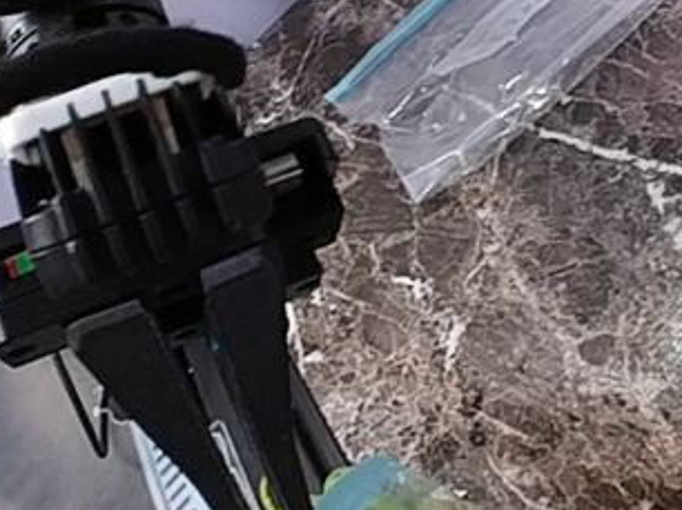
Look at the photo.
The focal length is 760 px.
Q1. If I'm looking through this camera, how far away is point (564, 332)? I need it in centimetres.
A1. The distance between the lens and point (564, 332) is 34.0 centimeters.

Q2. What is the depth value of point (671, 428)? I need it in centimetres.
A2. The camera sees point (671, 428) at a depth of 28.4 centimeters.

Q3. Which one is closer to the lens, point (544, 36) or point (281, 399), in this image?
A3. Out of point (544, 36) and point (281, 399), closest to the camera is point (281, 399).

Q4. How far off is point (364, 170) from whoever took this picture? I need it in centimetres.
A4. In this image, the depth of point (364, 170) is roughly 49.6 centimeters.

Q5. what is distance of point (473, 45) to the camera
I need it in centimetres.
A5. The scene depth at point (473, 45) is 48.4 centimeters.

